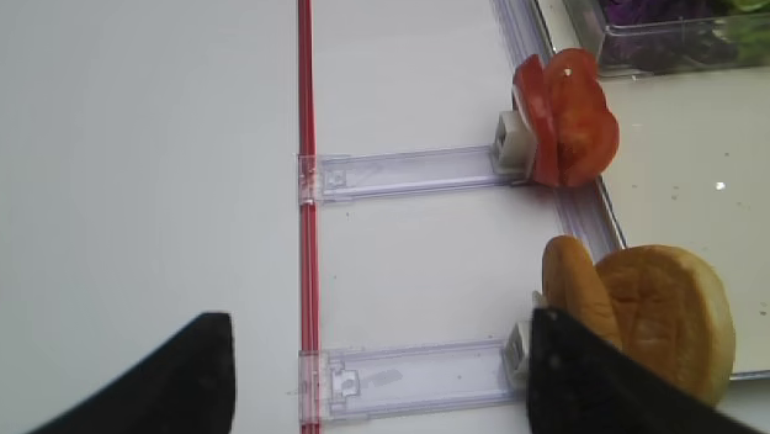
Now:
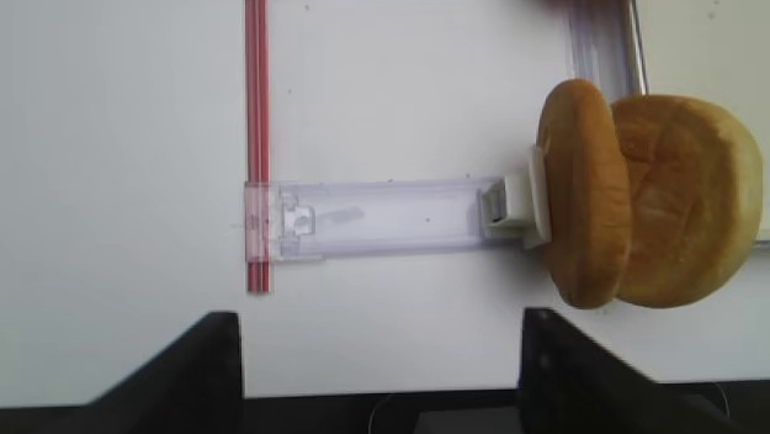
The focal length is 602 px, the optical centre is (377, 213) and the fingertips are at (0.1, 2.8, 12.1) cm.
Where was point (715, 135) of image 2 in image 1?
[679, 267]
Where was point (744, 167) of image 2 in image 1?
[707, 287]
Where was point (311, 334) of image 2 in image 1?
out of view
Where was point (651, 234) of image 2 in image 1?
[650, 360]
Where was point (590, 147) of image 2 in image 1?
[573, 276]
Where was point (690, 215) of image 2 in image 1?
[677, 336]
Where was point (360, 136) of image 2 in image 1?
[395, 308]
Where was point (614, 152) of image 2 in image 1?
[592, 276]
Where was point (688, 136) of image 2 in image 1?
[659, 272]
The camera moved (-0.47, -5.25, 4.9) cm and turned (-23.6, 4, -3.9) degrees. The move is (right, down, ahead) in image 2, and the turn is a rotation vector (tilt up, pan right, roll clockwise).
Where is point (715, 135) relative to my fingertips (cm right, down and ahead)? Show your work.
In image 1: (679, 267)
Lens distortion: small
Corrected for the turn = (679, 267) rotated by (23.6, -4, 3.9) degrees = (643, 34)
Parallax in y = 34 - 135 = -101 px
Pixels from centre = 34 - 213 = -179 px
Depth = (focal length × move down - pixels from centre × move ahead) / parallax = (602 × (-5.25) - (-179) × 4.9) / (-101) = (-3160.5 - (-877.1)) / (-101) = -2283.4 / (-101) = 22.6 cm
Right of the camera ≈ 12.5 cm
Down from the camera ≈ -2.9 cm
From the fingertips = (right, down, depth) - fingertips = (12.5, -2.9, 22.6) - (0.1, 2.8, 12.1) = (12.4, -5.7, 10.5) cm
Would closing now pinch that exact spot? no
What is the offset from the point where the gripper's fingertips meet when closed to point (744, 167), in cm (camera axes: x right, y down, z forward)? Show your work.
In image 1: (707, 287)
Lens distortion: small
Corrected for the turn = (707, 287) rotated by (23.6, -4, 3.9) degrees = (665, 57)
Parallax in y = 57 - 167 = -110 px
Pixels from centre = 57 - 213 = -156 px
Depth = (focal length × move down - pixels from centre × move ahead) / parallax = (602 × (-5.25) - (-156) × 4.9) / (-110) = (-3160.5 - (-764.4)) / (-110) = -2396.1 / (-110) = 21.8 cm
Right of the camera = (x - centre x) × depth / focal length = (744 - 377) × 21.8 / 602 = 13.3 cm
Down from the camera = (y - centre y) × depth / focal length = (167 - 213) × 21.8 / 602 = -1.7 cm
From the fingertips = (right, down, depth) - fingertips = (13.3, -1.7, 21.8) - (0.1, 2.8, 12.1) = (13.2, -4.5, 9.7) cm
Would closing now pinch that exact spot? no
